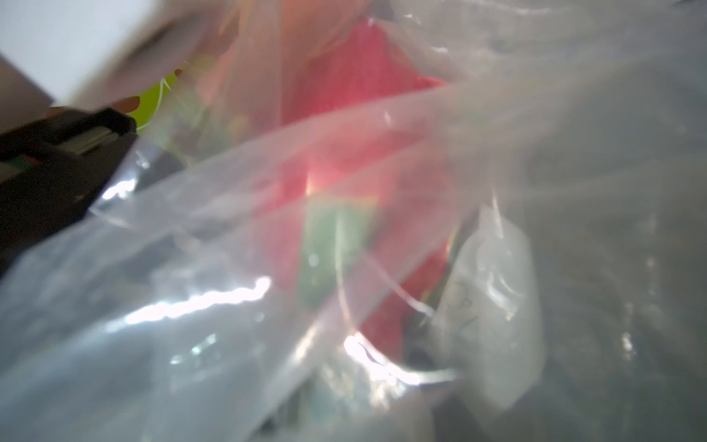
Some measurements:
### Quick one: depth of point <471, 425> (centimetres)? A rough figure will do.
10

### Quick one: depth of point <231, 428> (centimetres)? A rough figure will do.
9

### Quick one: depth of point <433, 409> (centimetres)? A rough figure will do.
7

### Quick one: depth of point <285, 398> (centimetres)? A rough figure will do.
8

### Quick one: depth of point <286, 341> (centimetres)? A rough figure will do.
11

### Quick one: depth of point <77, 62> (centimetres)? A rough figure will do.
5

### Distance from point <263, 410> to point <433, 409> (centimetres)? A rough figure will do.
5

